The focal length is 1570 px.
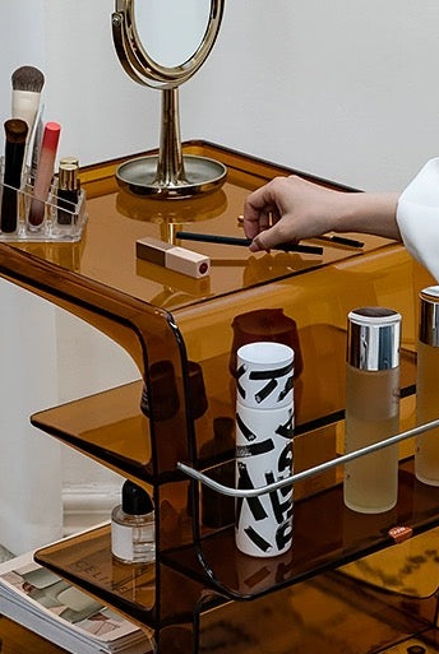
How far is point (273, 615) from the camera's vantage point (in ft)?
5.17

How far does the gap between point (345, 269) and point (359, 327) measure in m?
0.10

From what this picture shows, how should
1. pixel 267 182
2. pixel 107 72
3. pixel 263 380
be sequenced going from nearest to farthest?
pixel 263 380, pixel 267 182, pixel 107 72

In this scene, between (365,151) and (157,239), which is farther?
(365,151)

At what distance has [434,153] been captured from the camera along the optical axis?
1.89m

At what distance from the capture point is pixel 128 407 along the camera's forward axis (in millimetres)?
1494

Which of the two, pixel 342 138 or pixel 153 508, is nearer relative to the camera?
pixel 153 508

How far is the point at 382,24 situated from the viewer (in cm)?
183

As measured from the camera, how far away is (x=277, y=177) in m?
1.50

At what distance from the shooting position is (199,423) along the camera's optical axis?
4.37 feet

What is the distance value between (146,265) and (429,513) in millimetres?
338

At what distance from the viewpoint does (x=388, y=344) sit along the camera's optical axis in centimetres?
134

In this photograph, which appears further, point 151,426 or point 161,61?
point 161,61

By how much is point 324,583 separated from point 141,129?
0.58 m

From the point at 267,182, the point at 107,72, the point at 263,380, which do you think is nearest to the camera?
the point at 263,380

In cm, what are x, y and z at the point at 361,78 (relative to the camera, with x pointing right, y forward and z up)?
(17, 185, 30)

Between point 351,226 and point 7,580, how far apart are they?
0.54 m

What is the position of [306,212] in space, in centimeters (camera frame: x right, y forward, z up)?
(8, 136, 10)

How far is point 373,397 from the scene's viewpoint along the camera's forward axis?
1.36 m

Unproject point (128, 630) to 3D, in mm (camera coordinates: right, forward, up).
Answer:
(-87, 1545, -291)

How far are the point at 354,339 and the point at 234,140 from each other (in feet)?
1.92

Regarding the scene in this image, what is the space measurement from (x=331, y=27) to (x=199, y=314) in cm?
65

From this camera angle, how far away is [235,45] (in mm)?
1831
